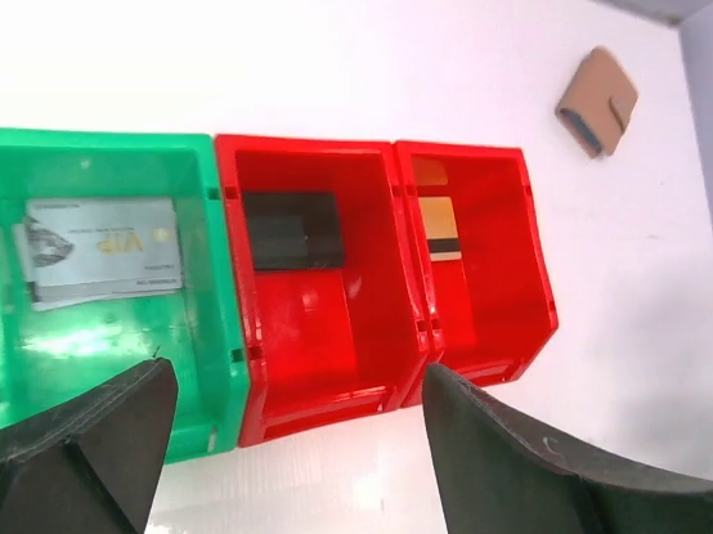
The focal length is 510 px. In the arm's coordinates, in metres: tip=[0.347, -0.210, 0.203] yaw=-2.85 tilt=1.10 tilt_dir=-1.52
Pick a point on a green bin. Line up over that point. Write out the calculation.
Green bin: pixel (43, 357)
Where the gripper would land: (176, 376)
Gap right in the picture ≈ -0.077 m
Gap up in the picture ≈ 0.010 m
Picture right, in the arm's axes = (cos(yaw), sin(yaw)) = (cos(-2.85), sin(-2.85)) = (-0.958, -0.287)
Picture up, in the arm's axes = (-sin(yaw), cos(yaw)) = (0.287, -0.958)
Move = gap right × picture right + gap up × picture up = -0.077 × (-0.958, -0.287) + 0.010 × (0.287, -0.958) = (0.077, 0.013) m
Goal = tip + move = (0.347, -0.210) + (0.077, 0.013) = (0.424, -0.197) m
Distance to move = √(0.077² + 0.013²) = 0.078 m
Lined up to begin with (within 0.02 m)? 0.078 ≥ 0.02, so no
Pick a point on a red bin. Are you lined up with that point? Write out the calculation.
Red bin: pixel (335, 333)
Where the gripper would land: (176, 376)
Gap right in the picture ≈ 0.114 m
Gap up in the picture ≈ 0.034 m
Picture right, in the arm's axes = (cos(yaw), sin(yaw)) = (cos(-2.85), sin(-2.85)) = (-0.958, -0.287)
Picture up, in the arm's axes = (-sin(yaw), cos(yaw)) = (0.287, -0.958)
Move = gap right × picture right + gap up × picture up = 0.114 × (-0.958, -0.287) + 0.034 × (0.287, -0.958) = (-0.099, -0.065) m
Goal = tip + move = (0.347, -0.210) + (-0.099, -0.065) = (0.248, -0.275) m
Distance to move = √((-0.099)² + (-0.065)²) = 0.118 m
Lined up (within 0.02 m)? 0.118 ≥ 0.02, so no
